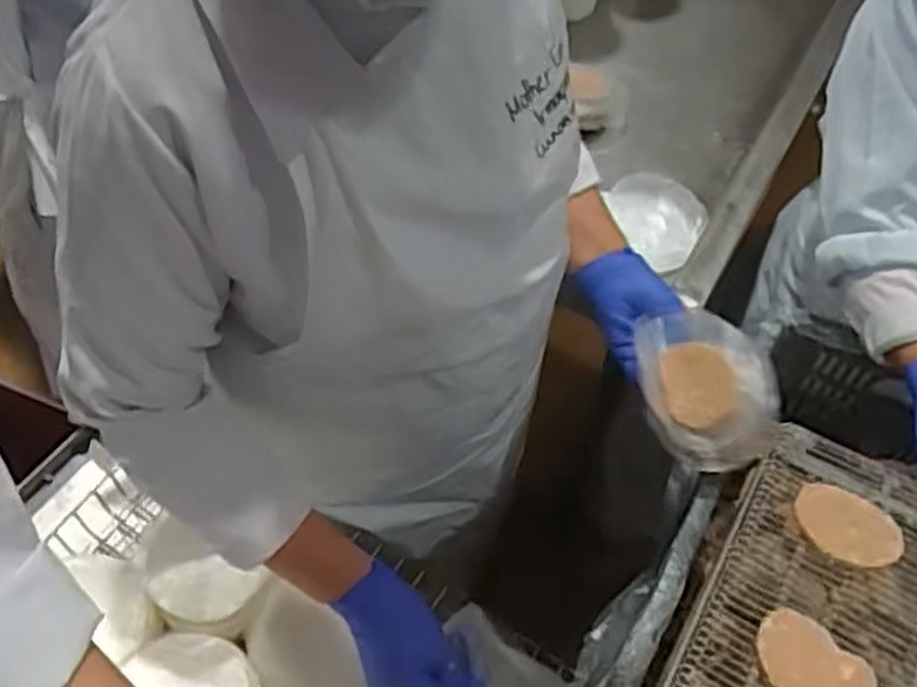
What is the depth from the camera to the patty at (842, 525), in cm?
60.1
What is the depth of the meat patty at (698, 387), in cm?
73.8
